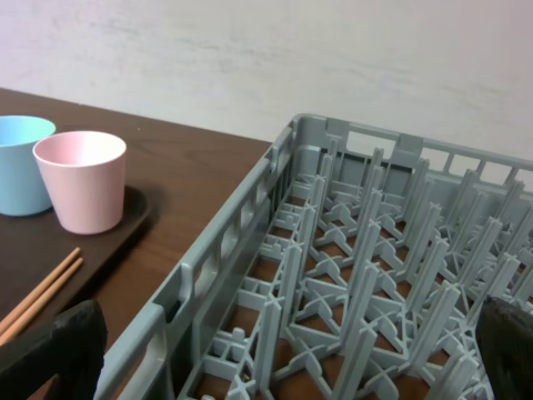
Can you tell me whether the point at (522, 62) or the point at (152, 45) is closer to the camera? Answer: point at (522, 62)
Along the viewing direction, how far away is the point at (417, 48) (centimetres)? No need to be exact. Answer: 50
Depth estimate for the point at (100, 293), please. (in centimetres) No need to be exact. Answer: 31
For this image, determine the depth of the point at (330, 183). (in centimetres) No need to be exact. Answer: 48
